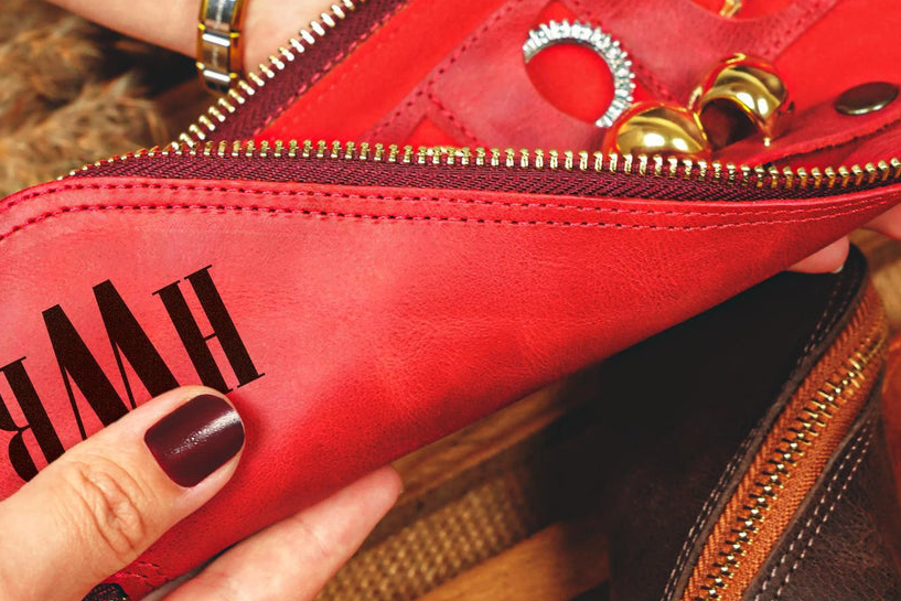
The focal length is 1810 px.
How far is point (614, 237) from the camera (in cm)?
26.8
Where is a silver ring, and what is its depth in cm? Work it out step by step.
Position in the image: (599, 49)
Opposite edges: (540, 23), (634, 94)
Size in pixels = sqrt((634 - 540)^2 + (94 - 23)^2) = 118 px
True size ≈ 2.0 cm
Depth = focal length * true size / size in pixels = 1810 * 2.0 / 118 = 30.7 cm
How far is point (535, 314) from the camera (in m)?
0.27
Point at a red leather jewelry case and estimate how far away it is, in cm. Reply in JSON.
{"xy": [510, 94], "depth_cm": 30.6}
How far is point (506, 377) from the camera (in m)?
0.28
